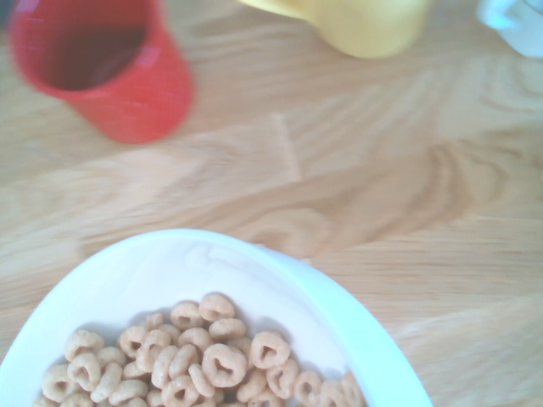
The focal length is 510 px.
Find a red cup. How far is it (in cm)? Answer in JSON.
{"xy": [103, 55], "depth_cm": 34.7}
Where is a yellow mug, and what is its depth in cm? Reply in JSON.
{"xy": [365, 29], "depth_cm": 31.2}
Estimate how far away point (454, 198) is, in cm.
31.2
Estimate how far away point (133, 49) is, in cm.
35.2
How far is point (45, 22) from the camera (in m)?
0.30
